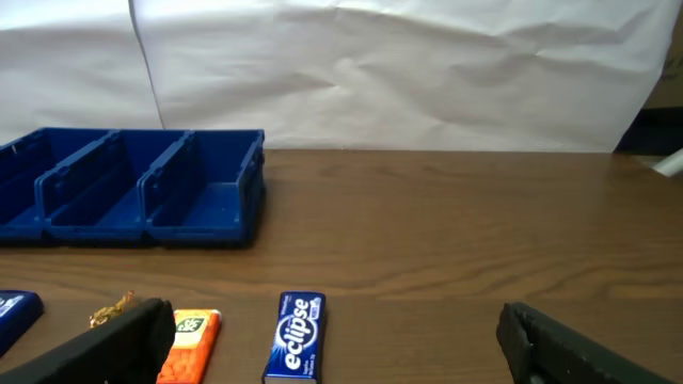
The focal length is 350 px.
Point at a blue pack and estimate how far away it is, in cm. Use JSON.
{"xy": [295, 358], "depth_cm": 24.0}
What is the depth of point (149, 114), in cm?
56.4
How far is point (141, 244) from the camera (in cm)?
37.2
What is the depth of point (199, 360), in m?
0.25
